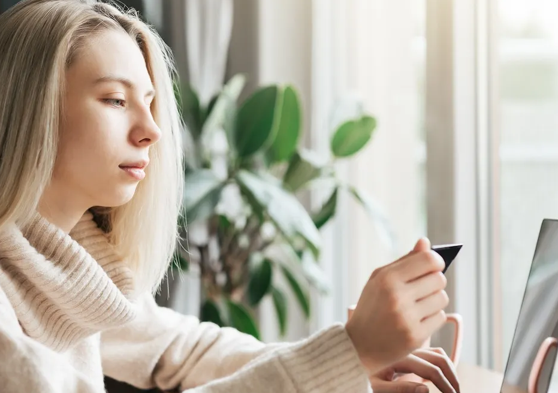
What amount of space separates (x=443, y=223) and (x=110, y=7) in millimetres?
934

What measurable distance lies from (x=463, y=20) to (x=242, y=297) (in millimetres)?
936

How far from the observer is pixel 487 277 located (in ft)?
5.79

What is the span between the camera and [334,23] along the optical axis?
251 cm

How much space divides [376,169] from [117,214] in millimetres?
1225

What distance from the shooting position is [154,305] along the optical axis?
1260mm

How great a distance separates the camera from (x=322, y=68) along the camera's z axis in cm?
250

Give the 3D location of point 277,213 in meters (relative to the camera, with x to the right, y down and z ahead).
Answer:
(0.00, 0.04, 1.82)

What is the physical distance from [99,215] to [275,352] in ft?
1.42

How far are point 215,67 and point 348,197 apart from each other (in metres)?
0.53

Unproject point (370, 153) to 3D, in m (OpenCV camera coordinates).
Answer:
(0.24, -0.12, 2.31)

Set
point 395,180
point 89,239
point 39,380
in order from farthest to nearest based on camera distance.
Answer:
point 395,180
point 89,239
point 39,380

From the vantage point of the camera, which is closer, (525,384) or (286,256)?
(525,384)

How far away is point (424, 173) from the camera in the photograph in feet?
6.69

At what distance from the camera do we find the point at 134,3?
9.91 ft

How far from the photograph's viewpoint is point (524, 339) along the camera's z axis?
1.01 m

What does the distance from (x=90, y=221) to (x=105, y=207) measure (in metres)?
0.04

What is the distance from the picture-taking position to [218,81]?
7.88ft

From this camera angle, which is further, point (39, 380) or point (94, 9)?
point (94, 9)

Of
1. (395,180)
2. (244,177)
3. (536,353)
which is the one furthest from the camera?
(395,180)

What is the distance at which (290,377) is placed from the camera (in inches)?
32.0

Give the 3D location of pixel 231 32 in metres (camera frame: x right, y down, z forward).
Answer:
(-0.14, -0.48, 2.54)

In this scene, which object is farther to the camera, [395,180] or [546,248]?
[395,180]
